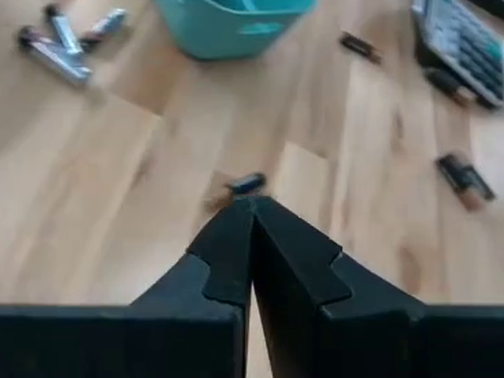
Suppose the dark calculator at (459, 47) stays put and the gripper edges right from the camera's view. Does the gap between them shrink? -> Yes.
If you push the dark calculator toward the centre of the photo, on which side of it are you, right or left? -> Right.
